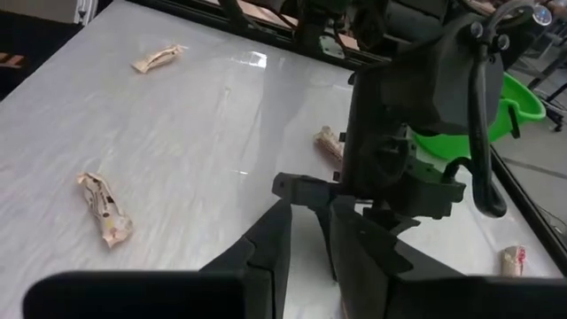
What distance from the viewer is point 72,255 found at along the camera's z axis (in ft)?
0.740

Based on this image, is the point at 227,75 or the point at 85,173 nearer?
the point at 85,173

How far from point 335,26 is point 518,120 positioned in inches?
14.13

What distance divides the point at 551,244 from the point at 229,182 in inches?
18.98

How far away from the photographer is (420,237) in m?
0.360

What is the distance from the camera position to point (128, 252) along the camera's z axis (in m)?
0.241

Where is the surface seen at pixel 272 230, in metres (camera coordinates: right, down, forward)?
(-0.003, 0.019, 0.077)

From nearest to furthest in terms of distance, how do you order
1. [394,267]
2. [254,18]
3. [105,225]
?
[394,267] → [105,225] → [254,18]

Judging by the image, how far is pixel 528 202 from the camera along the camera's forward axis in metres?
0.472

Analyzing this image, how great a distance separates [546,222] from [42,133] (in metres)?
0.688

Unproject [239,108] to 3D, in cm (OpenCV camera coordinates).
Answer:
(-6.1, -7.5, 41.1)

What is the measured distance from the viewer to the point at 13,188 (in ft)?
0.801

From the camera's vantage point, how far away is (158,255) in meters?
0.247

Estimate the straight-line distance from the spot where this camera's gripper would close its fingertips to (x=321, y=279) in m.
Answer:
0.199

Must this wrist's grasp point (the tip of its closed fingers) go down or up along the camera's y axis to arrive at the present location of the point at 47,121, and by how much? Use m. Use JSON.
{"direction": "up", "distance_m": 0.059}

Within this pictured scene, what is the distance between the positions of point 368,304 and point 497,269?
1.326ft

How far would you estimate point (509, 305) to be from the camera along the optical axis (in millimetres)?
36

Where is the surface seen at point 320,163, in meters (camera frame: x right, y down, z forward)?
(0.050, 0.003, 0.389)

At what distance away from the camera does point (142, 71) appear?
1.291 ft

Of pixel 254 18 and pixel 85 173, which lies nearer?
pixel 85 173

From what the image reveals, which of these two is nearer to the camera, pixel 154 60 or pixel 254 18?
pixel 154 60

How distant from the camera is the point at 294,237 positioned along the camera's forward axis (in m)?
0.302

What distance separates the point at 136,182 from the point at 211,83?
201 millimetres

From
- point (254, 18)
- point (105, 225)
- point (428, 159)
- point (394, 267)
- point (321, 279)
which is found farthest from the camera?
point (254, 18)

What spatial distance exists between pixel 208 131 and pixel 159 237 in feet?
0.491

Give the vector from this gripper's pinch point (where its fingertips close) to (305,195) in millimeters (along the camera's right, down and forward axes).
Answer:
(8, 10, 131)

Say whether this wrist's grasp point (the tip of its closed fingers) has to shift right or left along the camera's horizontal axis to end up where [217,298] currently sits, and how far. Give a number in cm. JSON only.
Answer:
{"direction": "left", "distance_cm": 1.9}
